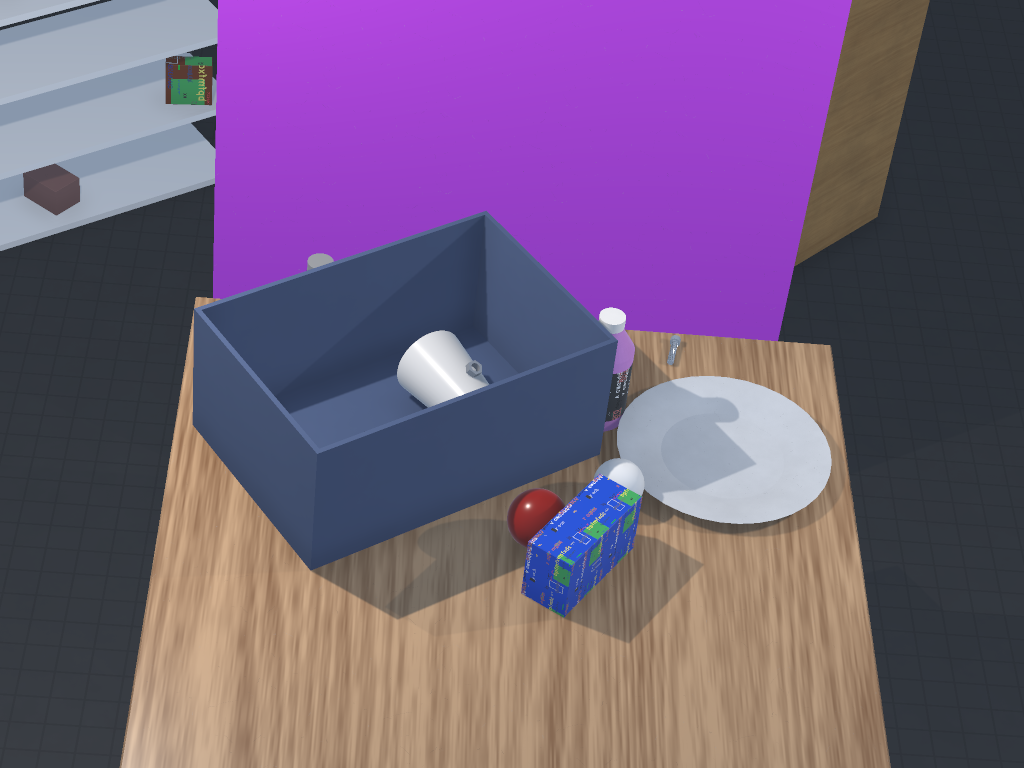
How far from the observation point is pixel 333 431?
2.767 metres

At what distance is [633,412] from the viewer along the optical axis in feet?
9.256

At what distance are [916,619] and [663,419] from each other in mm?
859

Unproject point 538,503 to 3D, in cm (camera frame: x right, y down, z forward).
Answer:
(2.8, 12.8, 262.0)

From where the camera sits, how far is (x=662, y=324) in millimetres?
3408

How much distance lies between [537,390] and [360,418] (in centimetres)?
24.8

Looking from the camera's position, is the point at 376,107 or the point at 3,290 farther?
the point at 3,290

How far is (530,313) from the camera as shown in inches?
110.37

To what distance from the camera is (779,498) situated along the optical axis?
2.742 meters

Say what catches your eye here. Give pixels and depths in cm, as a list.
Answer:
- ball (532,513): 261.6 cm
- cup (437,369): 275.2 cm

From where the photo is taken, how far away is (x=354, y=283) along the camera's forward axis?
9.061ft

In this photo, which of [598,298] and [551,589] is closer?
[551,589]

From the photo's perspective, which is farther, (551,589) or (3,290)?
(3,290)

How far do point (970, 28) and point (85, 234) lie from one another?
179.4cm

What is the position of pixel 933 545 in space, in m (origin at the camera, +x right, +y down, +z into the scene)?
(0.625, 0.240, 3.642)

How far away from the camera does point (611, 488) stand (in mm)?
2629

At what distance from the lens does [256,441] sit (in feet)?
8.586

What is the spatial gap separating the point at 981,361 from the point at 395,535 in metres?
1.603
